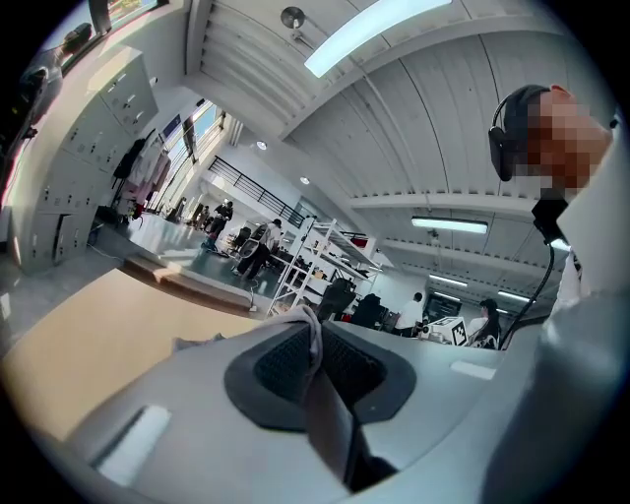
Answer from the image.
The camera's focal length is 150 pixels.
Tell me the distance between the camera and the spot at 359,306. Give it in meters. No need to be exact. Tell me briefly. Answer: Around 2.6 meters.
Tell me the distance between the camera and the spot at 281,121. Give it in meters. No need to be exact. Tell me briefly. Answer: Around 1.9 meters.
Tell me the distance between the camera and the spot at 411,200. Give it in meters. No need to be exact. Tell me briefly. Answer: Around 2.1 meters.
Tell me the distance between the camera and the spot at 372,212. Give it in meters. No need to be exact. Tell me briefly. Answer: Around 3.2 meters.
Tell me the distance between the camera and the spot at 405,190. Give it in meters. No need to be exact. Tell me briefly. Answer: Around 2.2 meters.
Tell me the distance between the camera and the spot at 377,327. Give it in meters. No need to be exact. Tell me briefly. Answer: Around 2.8 meters.
